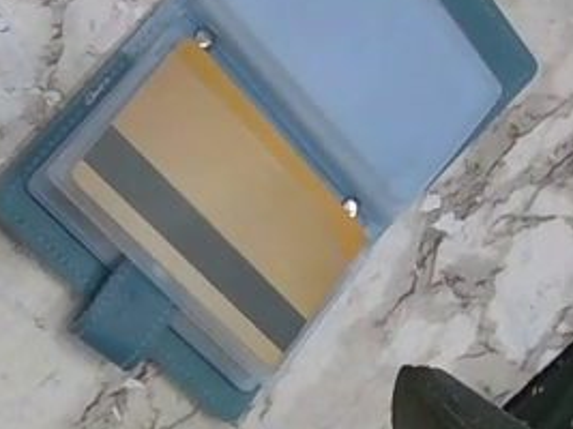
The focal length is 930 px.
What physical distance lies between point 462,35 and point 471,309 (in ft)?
0.317

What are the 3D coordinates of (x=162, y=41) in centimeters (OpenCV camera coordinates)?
(-3.6, -4.8, 26.2)

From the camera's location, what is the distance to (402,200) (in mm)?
303

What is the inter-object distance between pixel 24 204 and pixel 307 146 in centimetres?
8.8

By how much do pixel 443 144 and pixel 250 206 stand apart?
7.3 cm

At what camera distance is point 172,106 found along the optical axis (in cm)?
25.7

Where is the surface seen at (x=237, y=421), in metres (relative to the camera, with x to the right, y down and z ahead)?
(-0.016, 0.066, 0.292)

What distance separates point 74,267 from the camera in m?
0.255

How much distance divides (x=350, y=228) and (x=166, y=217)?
0.208ft

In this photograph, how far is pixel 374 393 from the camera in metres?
0.318

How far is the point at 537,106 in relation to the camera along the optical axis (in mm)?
343

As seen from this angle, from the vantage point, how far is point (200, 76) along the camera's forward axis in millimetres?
262

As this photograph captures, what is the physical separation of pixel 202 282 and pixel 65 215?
4.3cm

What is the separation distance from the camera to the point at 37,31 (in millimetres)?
252

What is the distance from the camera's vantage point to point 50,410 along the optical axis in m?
0.261

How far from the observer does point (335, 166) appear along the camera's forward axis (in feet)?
0.958

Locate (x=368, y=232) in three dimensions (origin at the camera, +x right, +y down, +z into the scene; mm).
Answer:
(25, 6, 302)
